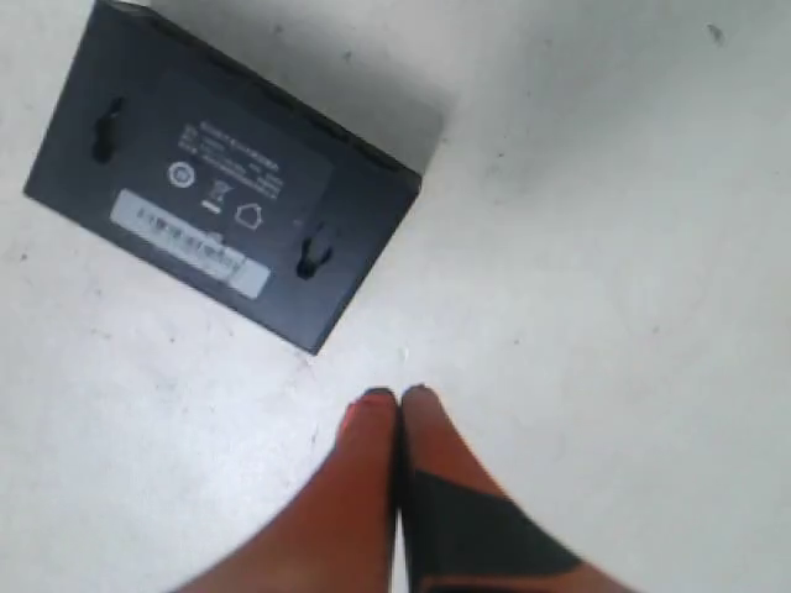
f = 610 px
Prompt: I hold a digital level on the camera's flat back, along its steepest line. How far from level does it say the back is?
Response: About 23 deg.

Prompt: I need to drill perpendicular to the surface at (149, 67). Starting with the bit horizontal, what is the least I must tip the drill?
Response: About 88 deg.

